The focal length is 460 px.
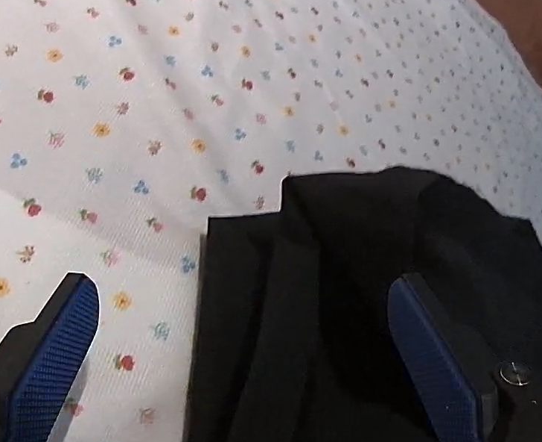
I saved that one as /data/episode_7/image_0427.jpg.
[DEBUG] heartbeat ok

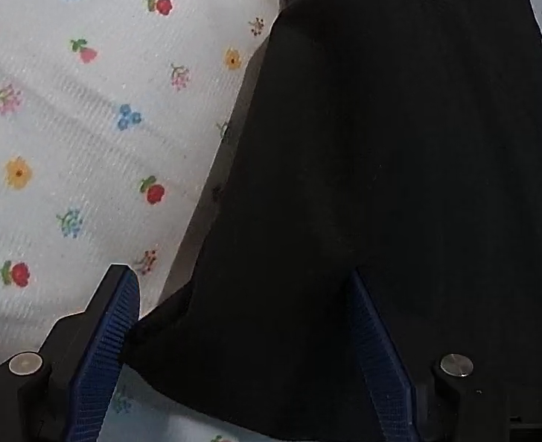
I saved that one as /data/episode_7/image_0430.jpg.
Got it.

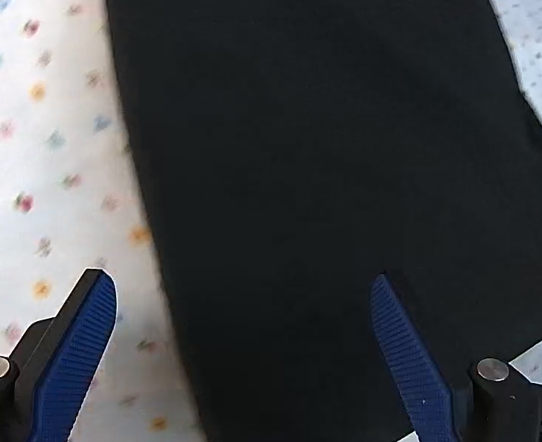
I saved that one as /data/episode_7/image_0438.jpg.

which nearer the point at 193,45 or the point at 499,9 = The point at 193,45
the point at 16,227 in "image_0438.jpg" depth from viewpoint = 18cm
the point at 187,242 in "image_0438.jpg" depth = 18cm
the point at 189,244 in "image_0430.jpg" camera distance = 14cm
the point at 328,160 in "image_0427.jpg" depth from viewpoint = 29cm
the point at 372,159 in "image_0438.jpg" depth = 22cm
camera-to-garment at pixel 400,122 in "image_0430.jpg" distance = 18cm
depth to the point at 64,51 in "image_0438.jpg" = 20cm
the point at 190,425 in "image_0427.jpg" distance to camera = 17cm
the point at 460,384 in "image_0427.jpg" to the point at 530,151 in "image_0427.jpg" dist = 53cm
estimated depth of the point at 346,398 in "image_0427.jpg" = 21cm
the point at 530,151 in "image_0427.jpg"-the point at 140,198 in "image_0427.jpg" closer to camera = The point at 140,198 in "image_0427.jpg"
